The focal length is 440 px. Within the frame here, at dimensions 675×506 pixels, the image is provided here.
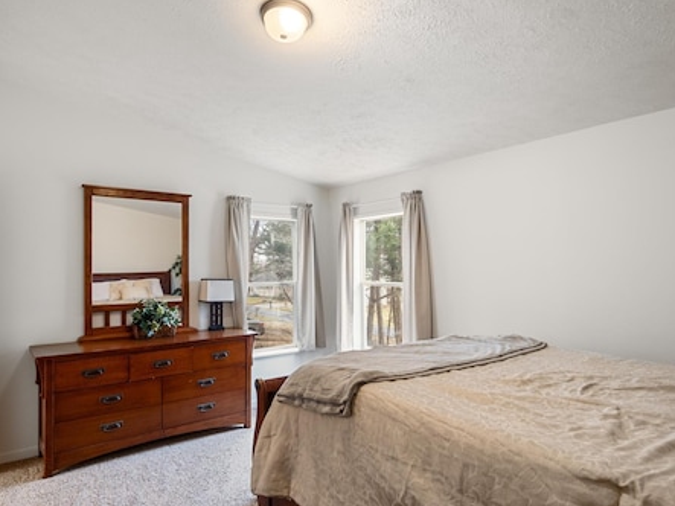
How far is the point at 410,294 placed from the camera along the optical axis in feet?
13.1

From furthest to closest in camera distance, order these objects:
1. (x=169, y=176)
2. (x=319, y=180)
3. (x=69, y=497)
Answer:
(x=319, y=180) > (x=169, y=176) > (x=69, y=497)

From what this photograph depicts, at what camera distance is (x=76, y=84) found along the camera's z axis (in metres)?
2.97

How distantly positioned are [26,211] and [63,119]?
0.74m

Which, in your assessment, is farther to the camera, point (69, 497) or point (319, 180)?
point (319, 180)

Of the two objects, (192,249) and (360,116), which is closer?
(360,116)

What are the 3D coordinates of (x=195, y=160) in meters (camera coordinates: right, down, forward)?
(-1.27, -0.81, 3.81)

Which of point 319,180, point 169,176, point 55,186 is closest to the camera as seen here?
point 55,186

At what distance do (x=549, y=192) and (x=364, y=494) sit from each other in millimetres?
2486

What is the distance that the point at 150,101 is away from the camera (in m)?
3.13

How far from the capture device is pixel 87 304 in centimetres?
318

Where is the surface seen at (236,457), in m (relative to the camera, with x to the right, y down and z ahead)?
(-0.71, 1.43, 3.00)

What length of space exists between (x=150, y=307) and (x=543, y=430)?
2787 mm

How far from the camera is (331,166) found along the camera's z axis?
13.5ft

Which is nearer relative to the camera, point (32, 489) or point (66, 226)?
point (32, 489)

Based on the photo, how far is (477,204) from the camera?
3629mm

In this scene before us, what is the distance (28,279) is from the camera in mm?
2965

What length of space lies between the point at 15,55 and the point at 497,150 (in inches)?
133

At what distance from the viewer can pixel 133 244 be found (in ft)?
11.3

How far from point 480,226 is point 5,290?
3.55 meters

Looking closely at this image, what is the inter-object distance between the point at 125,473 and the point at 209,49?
2.65 m

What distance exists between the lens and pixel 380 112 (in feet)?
10.0

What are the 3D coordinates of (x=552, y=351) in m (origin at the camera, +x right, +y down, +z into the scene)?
(1.22, 0.57, 2.69)
